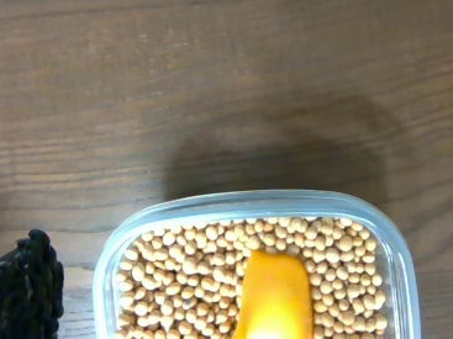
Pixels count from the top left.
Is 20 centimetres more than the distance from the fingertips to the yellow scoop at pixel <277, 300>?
Yes
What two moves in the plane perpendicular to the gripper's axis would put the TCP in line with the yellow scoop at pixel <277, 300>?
1.5 centimetres right / 8.8 centimetres down
